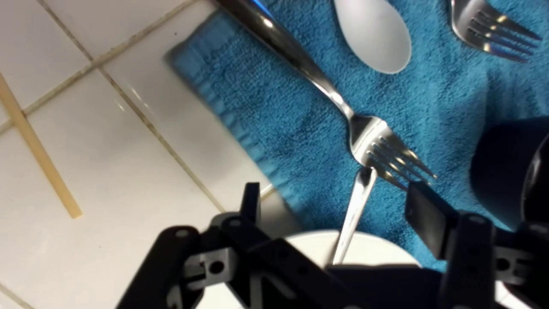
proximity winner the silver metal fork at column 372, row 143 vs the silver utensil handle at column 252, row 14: silver utensil handle
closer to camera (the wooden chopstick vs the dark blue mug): wooden chopstick
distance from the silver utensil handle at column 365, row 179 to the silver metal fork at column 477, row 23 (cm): 12
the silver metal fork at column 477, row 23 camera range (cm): 20
